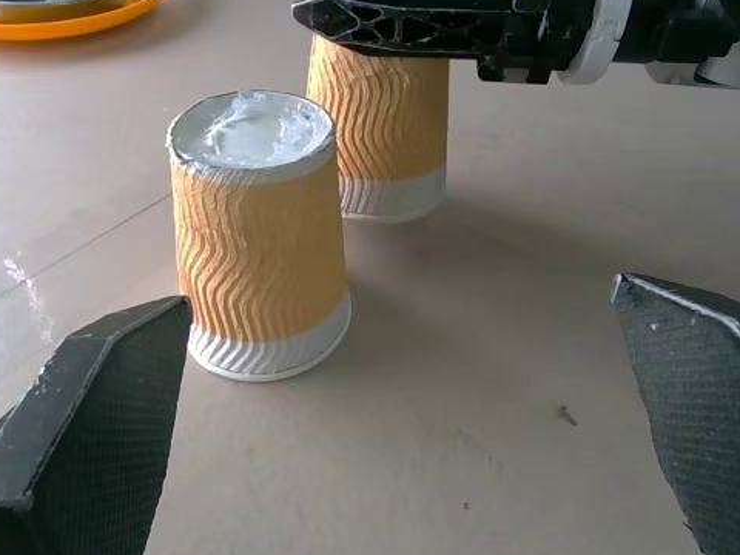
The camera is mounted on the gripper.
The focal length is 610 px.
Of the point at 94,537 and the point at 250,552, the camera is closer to the point at 94,537.
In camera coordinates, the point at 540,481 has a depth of 20.3 centimetres.
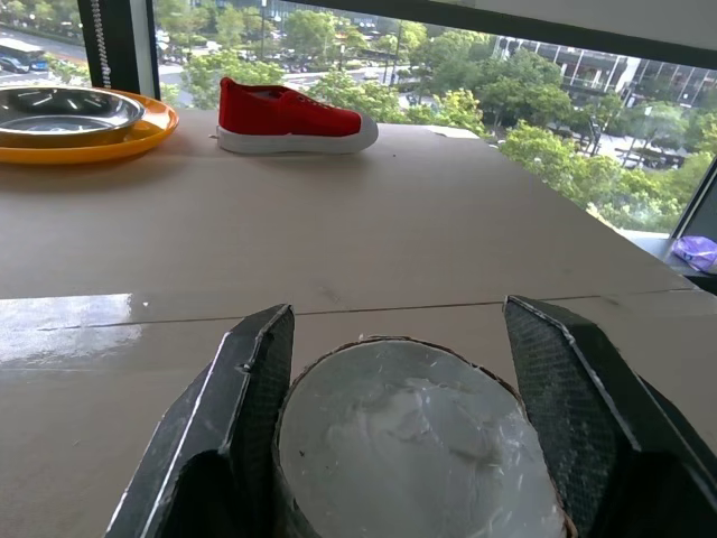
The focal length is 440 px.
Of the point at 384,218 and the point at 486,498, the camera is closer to the point at 486,498.
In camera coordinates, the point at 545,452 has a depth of 8.3 centimetres.
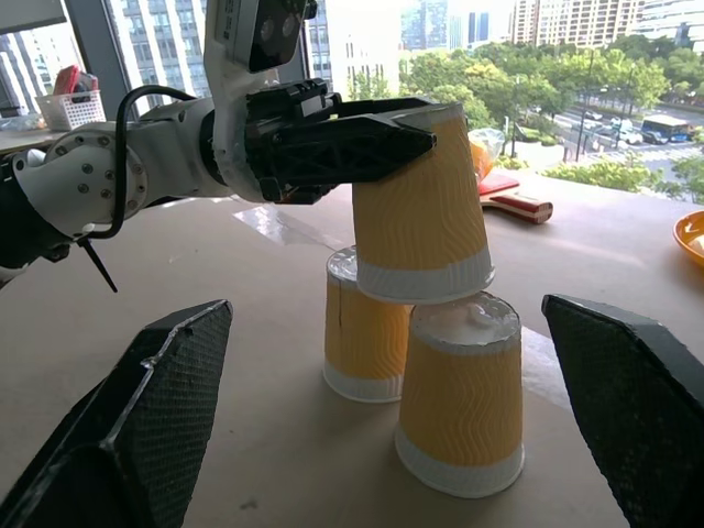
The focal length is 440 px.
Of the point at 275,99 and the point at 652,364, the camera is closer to the point at 652,364.
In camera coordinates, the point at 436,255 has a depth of 20.4 centimetres.
